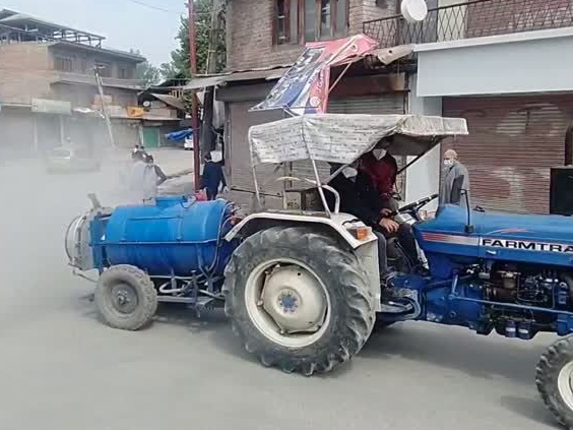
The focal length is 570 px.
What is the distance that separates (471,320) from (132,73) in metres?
51.5

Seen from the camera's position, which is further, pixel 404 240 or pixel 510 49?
pixel 510 49

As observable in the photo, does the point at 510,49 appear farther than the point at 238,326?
Yes

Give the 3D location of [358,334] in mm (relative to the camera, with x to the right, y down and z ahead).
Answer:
(540, 903, 4268)

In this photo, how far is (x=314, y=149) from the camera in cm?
443

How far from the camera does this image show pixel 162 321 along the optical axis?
5917 millimetres

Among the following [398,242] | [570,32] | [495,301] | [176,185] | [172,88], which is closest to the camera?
[495,301]

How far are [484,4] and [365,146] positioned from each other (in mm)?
8327

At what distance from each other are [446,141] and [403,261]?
754 cm

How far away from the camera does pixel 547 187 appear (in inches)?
413

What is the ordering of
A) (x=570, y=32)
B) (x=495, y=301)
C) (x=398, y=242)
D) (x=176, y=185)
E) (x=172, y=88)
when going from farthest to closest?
(x=176, y=185) > (x=172, y=88) > (x=570, y=32) > (x=398, y=242) > (x=495, y=301)

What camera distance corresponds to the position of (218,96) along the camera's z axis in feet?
50.8

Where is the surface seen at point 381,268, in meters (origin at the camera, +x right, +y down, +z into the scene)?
(0.81, 0.46, 4.84)

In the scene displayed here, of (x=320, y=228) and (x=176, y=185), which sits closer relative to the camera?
(x=320, y=228)

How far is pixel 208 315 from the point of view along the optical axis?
243 inches

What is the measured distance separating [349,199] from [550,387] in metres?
2.22

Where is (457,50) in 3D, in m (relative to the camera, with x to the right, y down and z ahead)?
(3.22, -3.10, 10.55)

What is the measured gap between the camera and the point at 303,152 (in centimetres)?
448

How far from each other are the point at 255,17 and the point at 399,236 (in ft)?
41.1

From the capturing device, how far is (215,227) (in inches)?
223

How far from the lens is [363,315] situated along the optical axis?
4266 millimetres

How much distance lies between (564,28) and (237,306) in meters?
7.65

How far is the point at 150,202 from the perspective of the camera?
6225 millimetres
